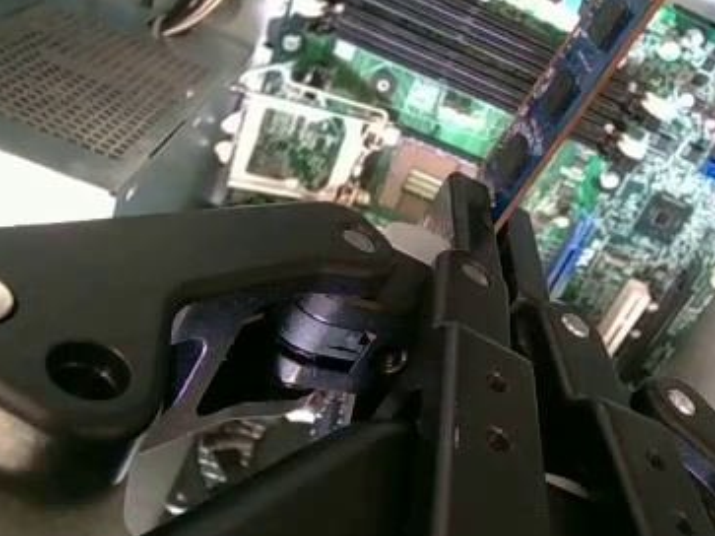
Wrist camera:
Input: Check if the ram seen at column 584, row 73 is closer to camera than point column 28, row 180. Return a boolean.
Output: true
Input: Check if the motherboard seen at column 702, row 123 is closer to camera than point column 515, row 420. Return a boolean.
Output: false
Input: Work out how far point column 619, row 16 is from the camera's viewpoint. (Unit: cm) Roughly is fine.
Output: 14
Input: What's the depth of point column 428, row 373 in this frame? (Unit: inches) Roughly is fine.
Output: 4
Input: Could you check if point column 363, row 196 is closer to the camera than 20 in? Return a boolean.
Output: true
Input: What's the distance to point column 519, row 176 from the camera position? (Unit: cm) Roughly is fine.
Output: 16
